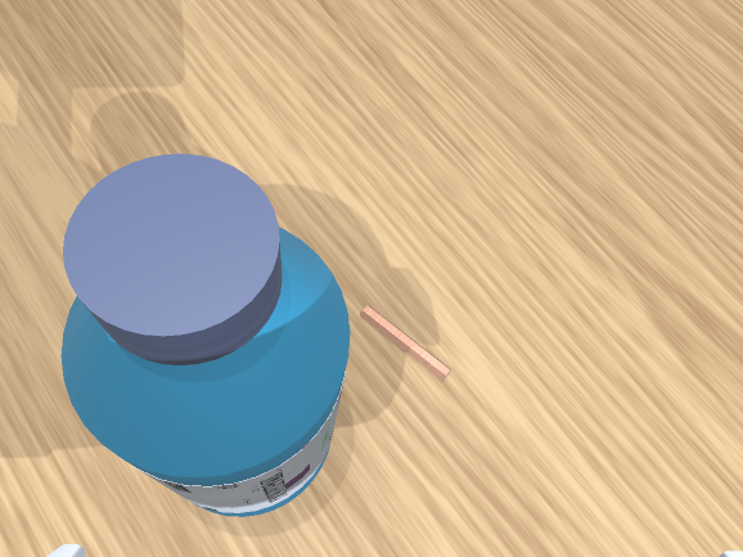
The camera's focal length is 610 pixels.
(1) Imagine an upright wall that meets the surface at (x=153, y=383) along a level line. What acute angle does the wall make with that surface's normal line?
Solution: 59 degrees.
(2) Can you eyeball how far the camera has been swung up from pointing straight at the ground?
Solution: 26 degrees.
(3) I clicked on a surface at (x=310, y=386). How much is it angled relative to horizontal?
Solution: 59 degrees.
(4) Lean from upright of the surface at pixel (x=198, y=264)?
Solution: 90 degrees.
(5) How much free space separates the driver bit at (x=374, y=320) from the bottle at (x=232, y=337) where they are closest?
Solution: 2.6 cm.
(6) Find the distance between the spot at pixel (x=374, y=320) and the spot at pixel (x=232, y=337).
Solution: 13.0 cm.
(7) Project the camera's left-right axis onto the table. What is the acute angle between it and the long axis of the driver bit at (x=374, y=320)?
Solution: 39 degrees.
